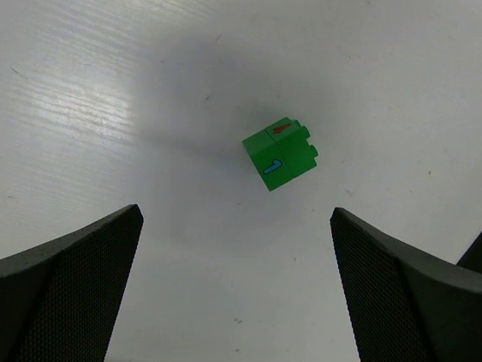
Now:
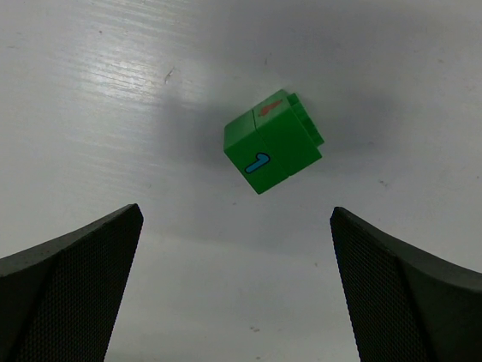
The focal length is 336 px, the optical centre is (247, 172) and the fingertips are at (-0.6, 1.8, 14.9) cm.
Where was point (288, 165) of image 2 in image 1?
[293, 169]
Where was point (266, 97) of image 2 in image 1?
[274, 121]
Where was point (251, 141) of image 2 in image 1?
[270, 150]
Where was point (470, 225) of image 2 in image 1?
[406, 228]
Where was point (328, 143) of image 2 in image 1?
[319, 157]
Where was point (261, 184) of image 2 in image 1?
[273, 183]
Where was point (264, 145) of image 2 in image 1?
[279, 153]
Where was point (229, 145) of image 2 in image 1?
[255, 152]
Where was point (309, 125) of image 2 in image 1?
[309, 142]
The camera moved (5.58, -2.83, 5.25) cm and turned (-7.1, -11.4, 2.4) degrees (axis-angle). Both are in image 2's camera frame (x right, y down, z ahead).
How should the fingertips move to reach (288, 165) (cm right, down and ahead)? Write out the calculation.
In image 1: (293, 169)
Lens distortion: small
With the camera's turn undone = (293, 169) rotated by (7.1, 11.4, -2.4) degrees = (364, 122)
Shift in x = 364 - 288 = 76 px
Pixels from centre = 364 - 247 = 117 px
Depth = (focal length * move right - pixels from centre * move ahead) / shift = (336 * 5.58 - 117 * 5.25) / 76 = (1874.88 - 614.25) / 76 = 1260.63 / 76 = 16.6 cm
Right of the camera = (x - centre x) * depth / focal length = (288 - 247) * 16.6 / 336 = 2.0 cm
Down from the camera = (y - centre y) * depth / focal length = (165 - 172) * 16.6 / 336 = -0.3 cm
From the fingertips = (right, down, depth) - fingertips = (2.0, -0.3, 16.6) - (-0.6, 1.8, 14.9) = (2.6, -2.1, 1.7) cm
Between the fingers? no
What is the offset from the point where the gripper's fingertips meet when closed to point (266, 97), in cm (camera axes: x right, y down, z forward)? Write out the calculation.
In image 1: (274, 121)
Lens distortion: small
With the camera's turn undone = (274, 121) rotated by (7.1, 11.4, -2.4) degrees = (342, 72)
Shift in x = 342 - 266 = 76 px
Pixels from centre = 342 - 247 = 95 px
Depth = (focal length * move right - pixels from centre * move ahead) / shift = (336 * 5.58 - 95 * 5.25) / 76 = (1874.88 - 498.75) / 76 = 1376.13 / 76 = 18.1 cm
Right of the camera = (x - centre x) * depth / focal length = (266 - 247) * 18.1 / 336 = 1.0 cm
Down from the camera = (y - centre y) * depth / focal length = (97 - 172) * 18.1 / 336 = -4.0 cm
From the fingertips = (right, down, depth) - fingertips = (1.0, -4.0, 18.1) - (-0.6, 1.8, 14.9) = (1.6, -5.8, 3.2) cm
Between the fingers? no
